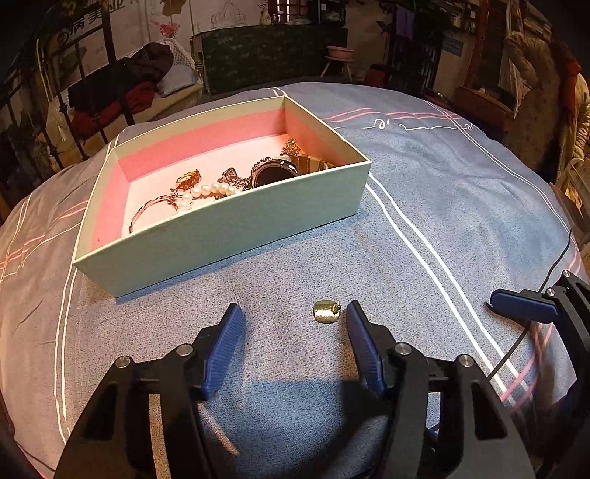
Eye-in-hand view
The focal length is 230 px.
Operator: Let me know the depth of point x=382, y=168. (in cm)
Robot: Roughly 20.6 centimetres from the viewpoint.
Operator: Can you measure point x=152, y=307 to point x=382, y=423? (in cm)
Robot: Somewhere around 15.2 centimetres.
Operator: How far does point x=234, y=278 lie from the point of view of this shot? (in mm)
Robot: The depth is 138 millimetres.
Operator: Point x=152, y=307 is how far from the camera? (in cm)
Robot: Close to 12.3 centimetres.
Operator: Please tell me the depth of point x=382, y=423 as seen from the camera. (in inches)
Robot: Point x=382, y=423 sits about 3.3 inches away.
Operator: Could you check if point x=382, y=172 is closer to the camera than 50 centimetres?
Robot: yep
